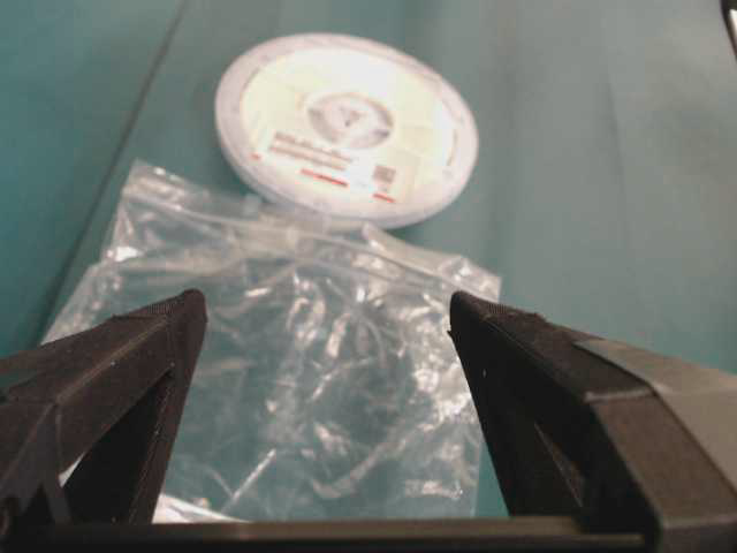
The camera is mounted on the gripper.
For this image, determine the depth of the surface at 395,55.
50.7 centimeters
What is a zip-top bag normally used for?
It is used to store small items and keep them sealed inside.
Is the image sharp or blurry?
Somewhat blurry
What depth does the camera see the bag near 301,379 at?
35.8 centimeters
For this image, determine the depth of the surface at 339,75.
48.6 centimeters
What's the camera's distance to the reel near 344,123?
46.2 centimeters
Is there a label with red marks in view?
Yes, there is
